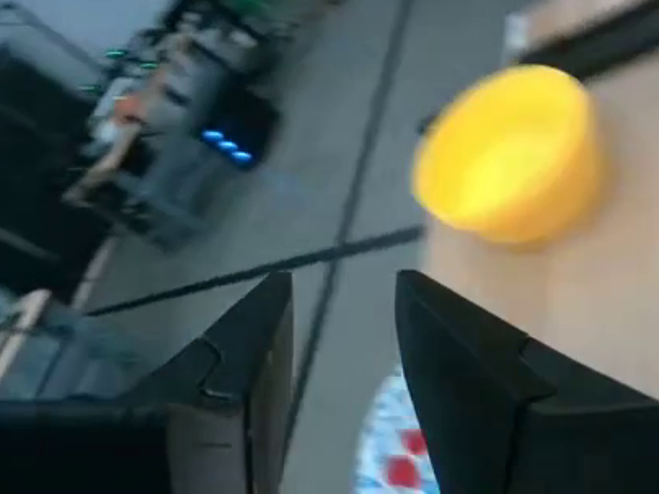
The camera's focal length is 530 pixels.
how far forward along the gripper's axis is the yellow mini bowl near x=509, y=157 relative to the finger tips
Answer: About 26.9 centimetres.
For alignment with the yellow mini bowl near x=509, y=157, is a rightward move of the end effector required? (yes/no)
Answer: Yes.
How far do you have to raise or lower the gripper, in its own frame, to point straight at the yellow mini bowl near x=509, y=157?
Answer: Down by 4.0 centimetres.
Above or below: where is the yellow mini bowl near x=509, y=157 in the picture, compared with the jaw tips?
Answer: Above.
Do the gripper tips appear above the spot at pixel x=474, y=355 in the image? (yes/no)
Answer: Yes.
